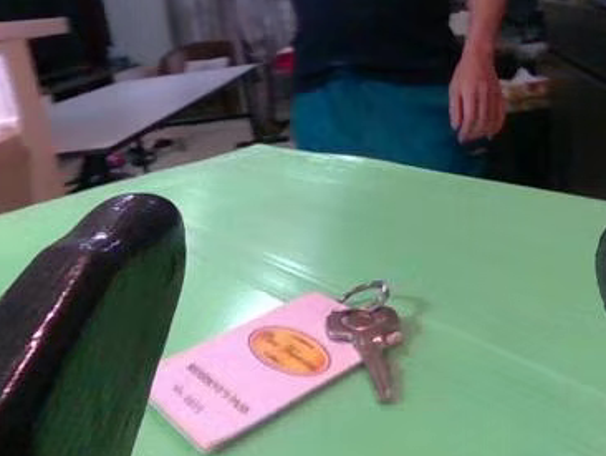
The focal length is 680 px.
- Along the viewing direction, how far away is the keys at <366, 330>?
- approx. 273 millimeters
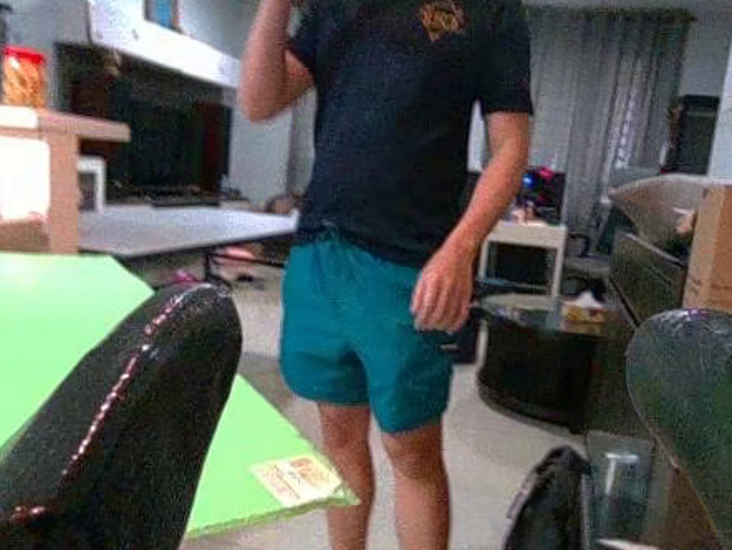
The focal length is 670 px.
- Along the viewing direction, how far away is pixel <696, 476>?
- approx. 89 millimeters
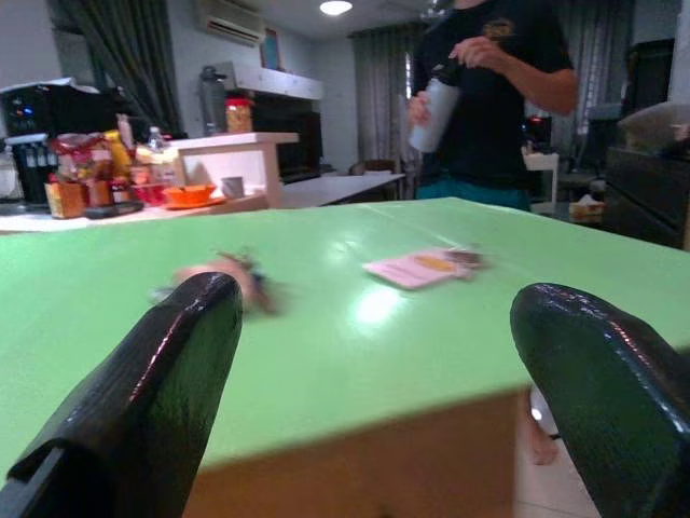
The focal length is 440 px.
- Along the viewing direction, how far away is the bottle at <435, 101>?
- approx. 1070 millimeters
